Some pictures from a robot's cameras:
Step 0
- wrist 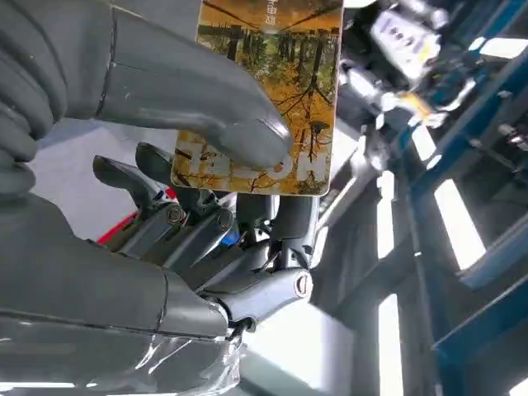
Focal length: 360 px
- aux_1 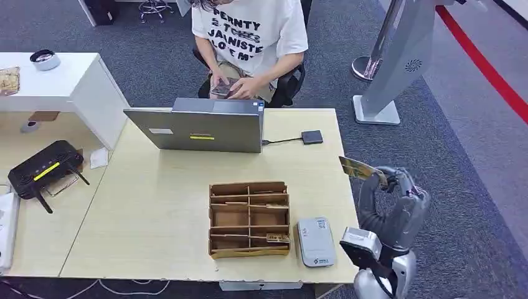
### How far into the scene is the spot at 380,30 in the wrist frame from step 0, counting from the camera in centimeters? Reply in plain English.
Approximately 194 cm.

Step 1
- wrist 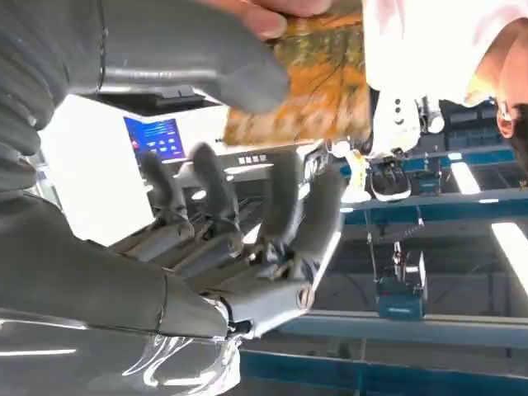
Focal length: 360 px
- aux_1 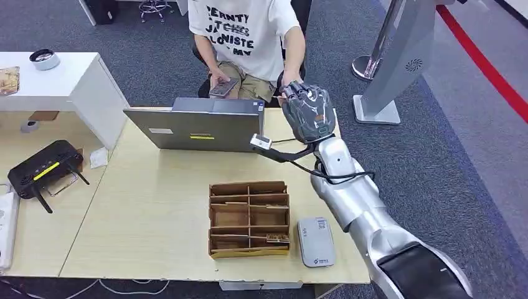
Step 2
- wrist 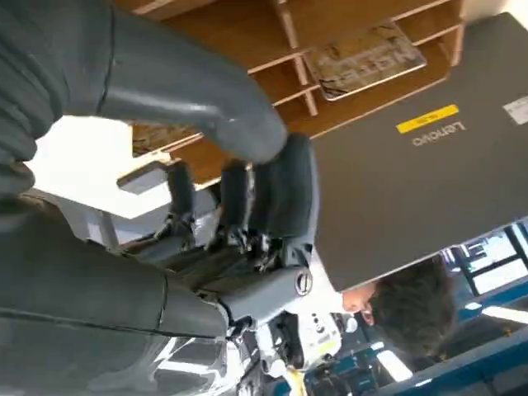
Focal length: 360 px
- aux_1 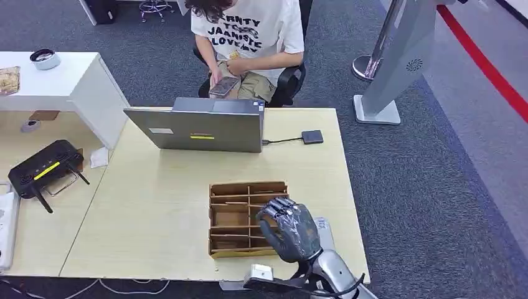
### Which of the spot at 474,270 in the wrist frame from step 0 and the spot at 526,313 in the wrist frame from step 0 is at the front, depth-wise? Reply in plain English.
The spot at 526,313 in the wrist frame from step 0.

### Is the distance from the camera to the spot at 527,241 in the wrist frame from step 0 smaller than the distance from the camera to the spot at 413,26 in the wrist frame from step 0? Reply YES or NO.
NO

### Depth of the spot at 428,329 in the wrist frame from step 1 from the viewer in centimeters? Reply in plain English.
The camera is 222 cm from the spot at 428,329 in the wrist frame from step 1.

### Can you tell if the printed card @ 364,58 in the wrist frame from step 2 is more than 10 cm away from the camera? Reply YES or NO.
YES

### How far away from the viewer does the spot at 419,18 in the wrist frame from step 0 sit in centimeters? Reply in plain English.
Somewhere near 206 cm.

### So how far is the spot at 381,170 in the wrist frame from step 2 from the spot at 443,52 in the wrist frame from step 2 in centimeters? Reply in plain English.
It comes to 17 cm.

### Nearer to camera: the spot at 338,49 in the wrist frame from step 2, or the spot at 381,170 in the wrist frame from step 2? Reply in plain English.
It looks like the spot at 338,49 in the wrist frame from step 2 is nearer.

